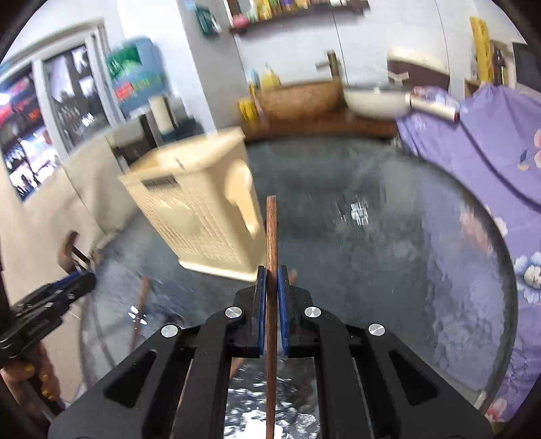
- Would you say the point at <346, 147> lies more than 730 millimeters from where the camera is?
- nope
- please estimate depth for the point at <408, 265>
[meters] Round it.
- 0.20 meters
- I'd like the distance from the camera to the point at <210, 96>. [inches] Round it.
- 33 inches
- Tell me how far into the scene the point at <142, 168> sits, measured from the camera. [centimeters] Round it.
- 22 centimeters
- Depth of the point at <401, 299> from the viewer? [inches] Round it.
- 7 inches
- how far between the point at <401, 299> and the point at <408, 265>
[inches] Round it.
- 2 inches
